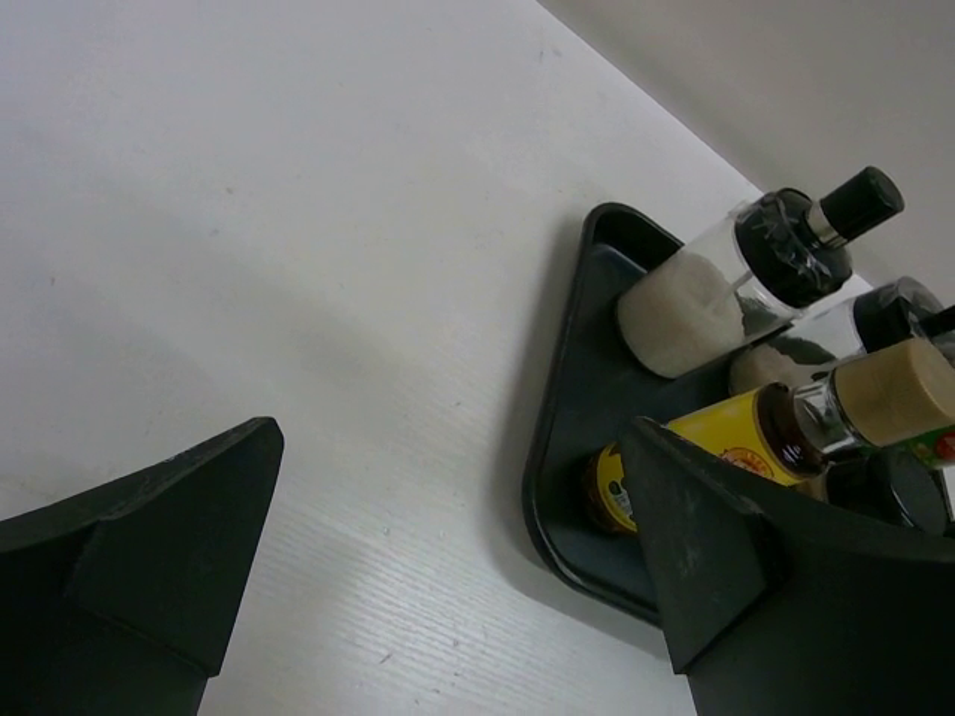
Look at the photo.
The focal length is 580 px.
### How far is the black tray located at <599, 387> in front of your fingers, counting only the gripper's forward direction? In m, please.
0.113 metres

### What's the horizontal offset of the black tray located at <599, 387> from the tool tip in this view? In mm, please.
right: 78 millimetres

